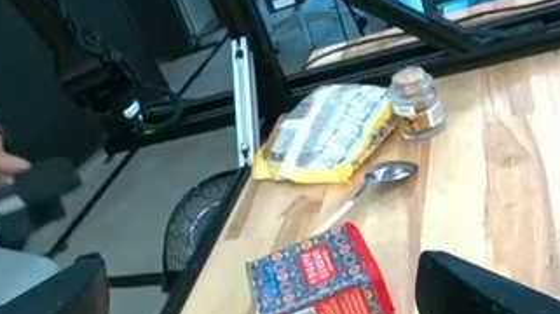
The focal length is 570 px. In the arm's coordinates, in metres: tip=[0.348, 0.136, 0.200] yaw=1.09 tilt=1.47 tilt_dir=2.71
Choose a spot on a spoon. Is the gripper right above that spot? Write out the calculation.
Spoon: at (389, 173)
Where the gripper would land: below the picture
Offset right in the picture ≈ 0.057 m
Offset up in the picture ≈ 0.357 m
Picture right, in the arm's axes = (cos(yaw), sin(yaw)) = (cos(1.09), sin(1.09)) = (0.462, 0.887)
Picture up, in the arm's axes = (-sin(yaw), cos(yaw)) = (-0.887, 0.462)
Move = offset right × picture right + offset up × picture up = 0.057 × (0.462, 0.887) + 0.357 × (-0.887, 0.462) = (-0.290, 0.215) m
Goal = tip + move = (0.348, 0.136) + (-0.290, 0.215) = (0.058, 0.351) m
Length of the move = √((-0.290)² + 0.215²) = 0.361 m
Lined up (within 0.02 m)? 0.361 ≥ 0.02, so no
